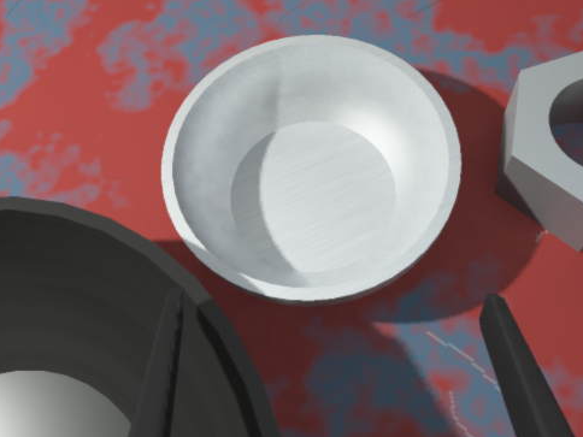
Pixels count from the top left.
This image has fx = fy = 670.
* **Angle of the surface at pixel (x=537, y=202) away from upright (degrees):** 0
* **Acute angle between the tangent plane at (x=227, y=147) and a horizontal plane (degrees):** 48
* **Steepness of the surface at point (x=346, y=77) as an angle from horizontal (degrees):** 66
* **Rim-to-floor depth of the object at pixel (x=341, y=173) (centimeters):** 2.0
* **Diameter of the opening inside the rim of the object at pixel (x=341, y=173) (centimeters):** 6.1
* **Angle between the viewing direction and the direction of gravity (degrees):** 23
